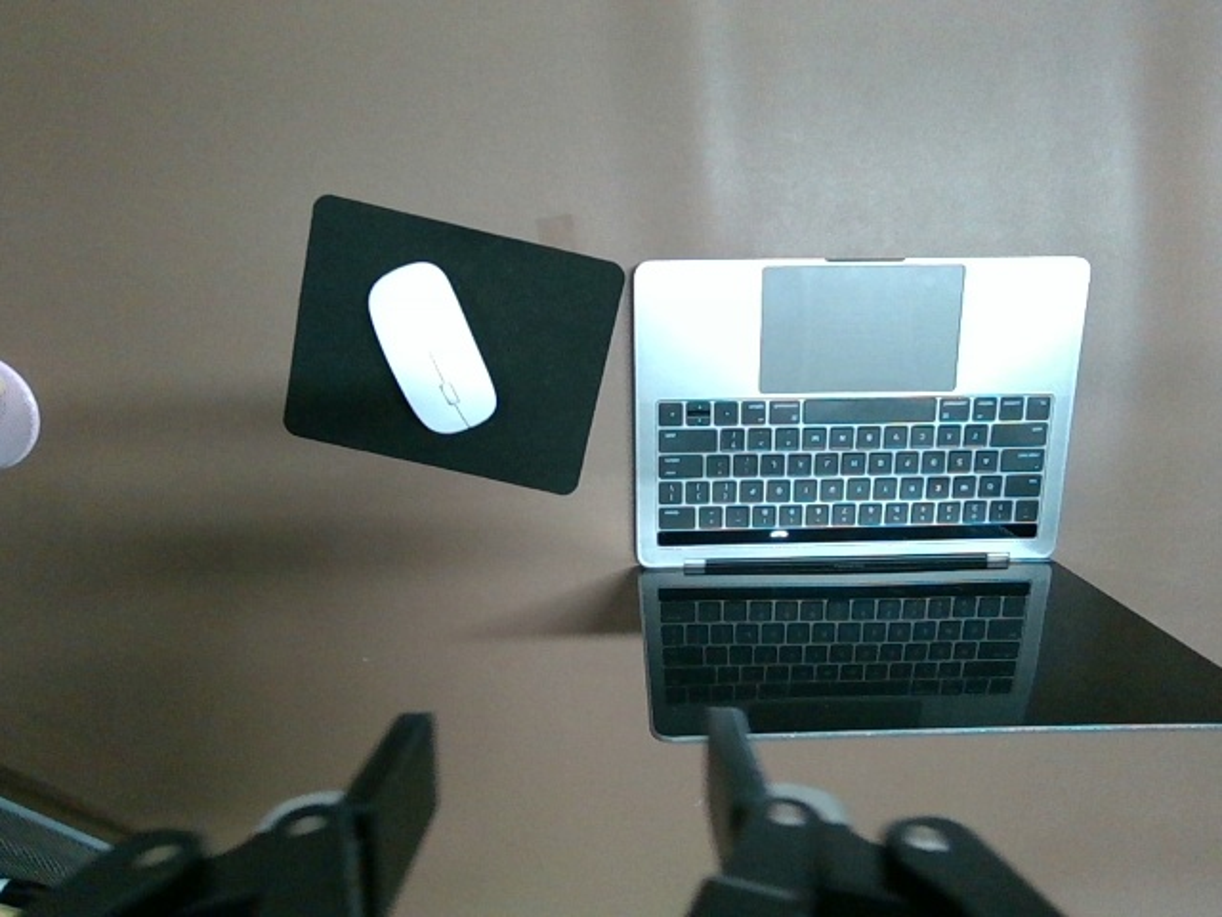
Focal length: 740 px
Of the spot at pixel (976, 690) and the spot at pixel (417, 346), the spot at pixel (417, 346) is lower.
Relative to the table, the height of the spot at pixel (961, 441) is 0 mm.
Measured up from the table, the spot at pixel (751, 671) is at 148 mm.
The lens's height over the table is 500 mm.
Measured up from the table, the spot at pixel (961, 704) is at 185 mm.
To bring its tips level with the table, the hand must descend 354 mm.
